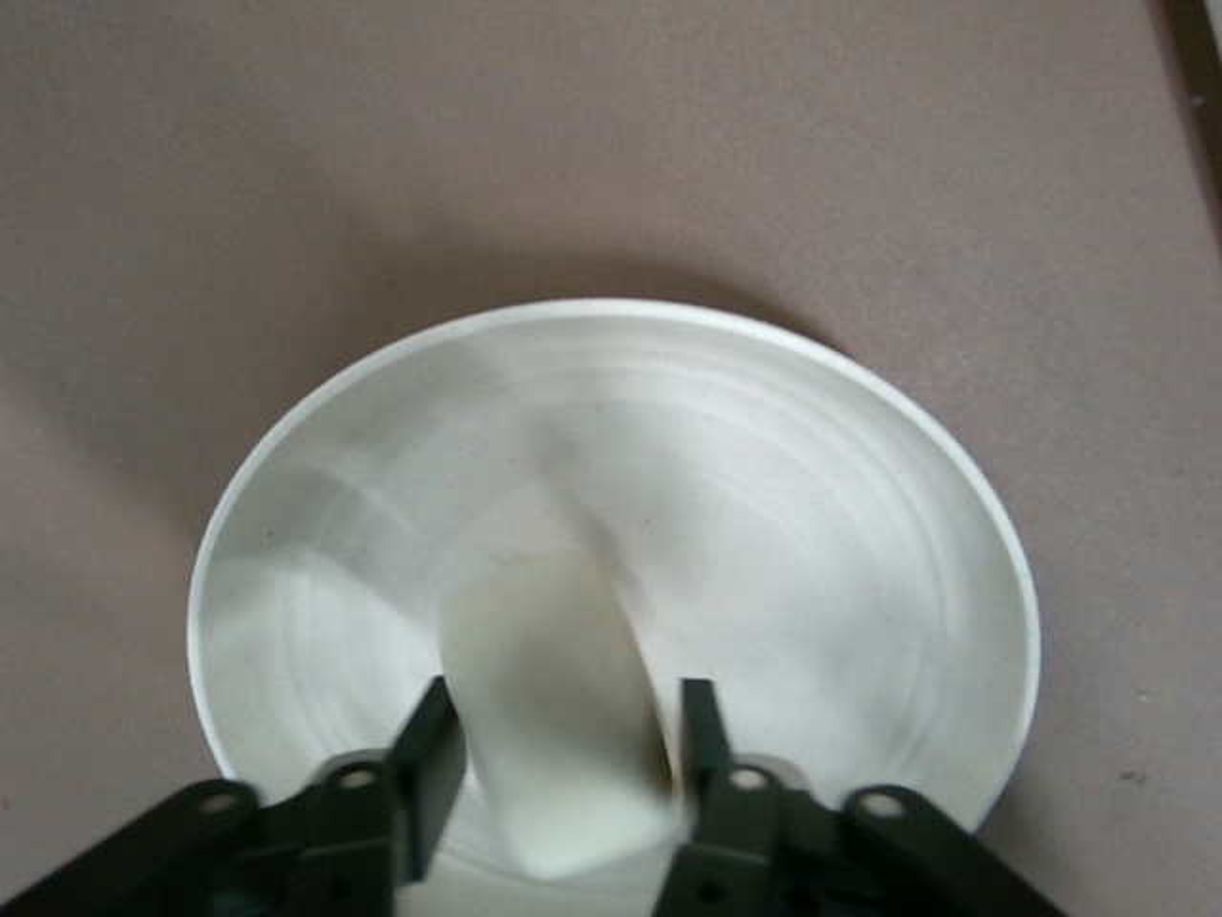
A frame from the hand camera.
Looking at the picture, what's the actual width of the bun?
Answer: 1.5 inches
Which sits closer to the camera, the bun or the plate, in this frame?
Answer: the bun
From the image, estimate how long the bun really is.
Answer: 2.6 inches
